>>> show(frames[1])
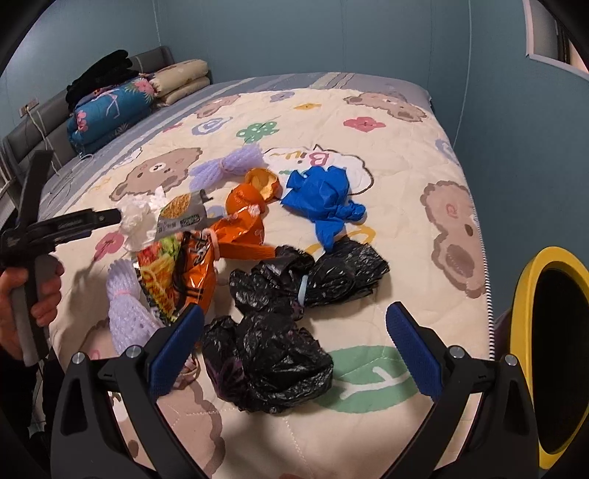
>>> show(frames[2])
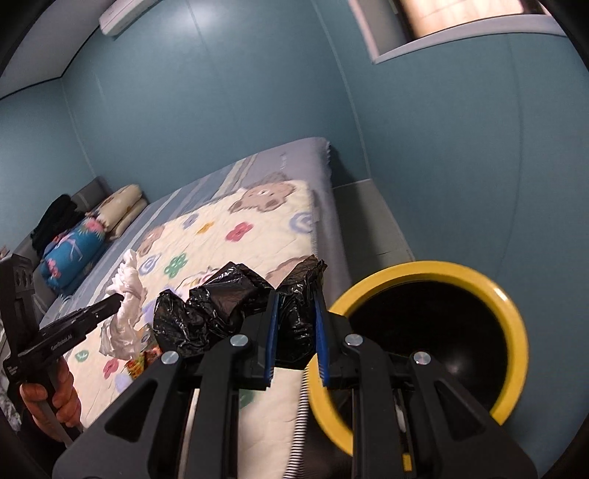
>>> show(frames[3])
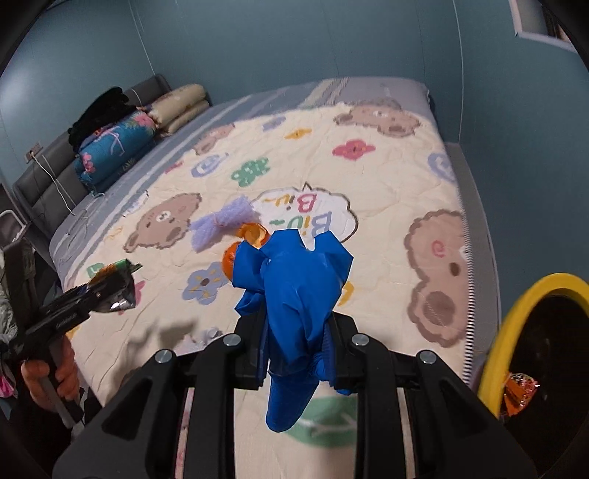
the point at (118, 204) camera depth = 78.2 cm
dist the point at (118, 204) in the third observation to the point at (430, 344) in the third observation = 113.9 cm
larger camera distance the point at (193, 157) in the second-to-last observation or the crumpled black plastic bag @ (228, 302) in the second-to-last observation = the point at (193, 157) in the second-to-last observation
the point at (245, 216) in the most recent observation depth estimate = 33.9 cm
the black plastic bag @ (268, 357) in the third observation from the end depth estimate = 10.7 cm
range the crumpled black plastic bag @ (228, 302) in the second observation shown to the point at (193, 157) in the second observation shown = 193.9 cm
